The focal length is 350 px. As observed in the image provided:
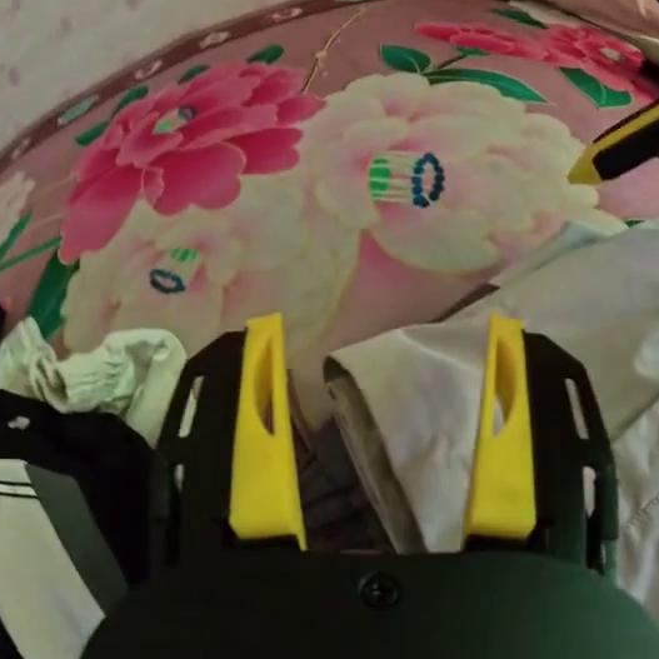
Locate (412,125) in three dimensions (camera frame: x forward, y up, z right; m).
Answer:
(0.501, 0.330, 0.124)

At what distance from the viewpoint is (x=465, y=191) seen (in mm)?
409

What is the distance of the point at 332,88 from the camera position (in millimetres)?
617

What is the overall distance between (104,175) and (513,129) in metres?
0.813

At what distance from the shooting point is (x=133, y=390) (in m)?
0.337

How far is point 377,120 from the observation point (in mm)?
524

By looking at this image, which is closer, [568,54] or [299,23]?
[568,54]

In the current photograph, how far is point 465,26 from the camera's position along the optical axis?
71.4 centimetres

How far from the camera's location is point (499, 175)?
412mm

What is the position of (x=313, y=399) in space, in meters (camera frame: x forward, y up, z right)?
(0.326, -0.065, -0.016)

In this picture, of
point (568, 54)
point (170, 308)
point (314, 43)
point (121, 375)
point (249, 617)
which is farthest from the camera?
point (314, 43)

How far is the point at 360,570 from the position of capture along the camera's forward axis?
0.164 feet

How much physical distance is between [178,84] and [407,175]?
84.2 centimetres

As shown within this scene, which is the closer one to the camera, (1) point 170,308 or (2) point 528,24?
(1) point 170,308

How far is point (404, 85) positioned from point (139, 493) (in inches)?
29.53

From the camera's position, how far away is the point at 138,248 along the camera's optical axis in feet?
1.613

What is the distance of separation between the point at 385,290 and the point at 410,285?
27 mm

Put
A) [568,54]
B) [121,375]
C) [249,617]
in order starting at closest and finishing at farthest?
1. [249,617]
2. [121,375]
3. [568,54]

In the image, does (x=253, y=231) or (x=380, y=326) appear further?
(x=253, y=231)

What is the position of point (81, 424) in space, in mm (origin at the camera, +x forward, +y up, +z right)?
(279, -87, -231)

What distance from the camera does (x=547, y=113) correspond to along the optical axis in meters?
0.467

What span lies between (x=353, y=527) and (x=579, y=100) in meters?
0.786

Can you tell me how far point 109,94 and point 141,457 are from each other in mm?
1377
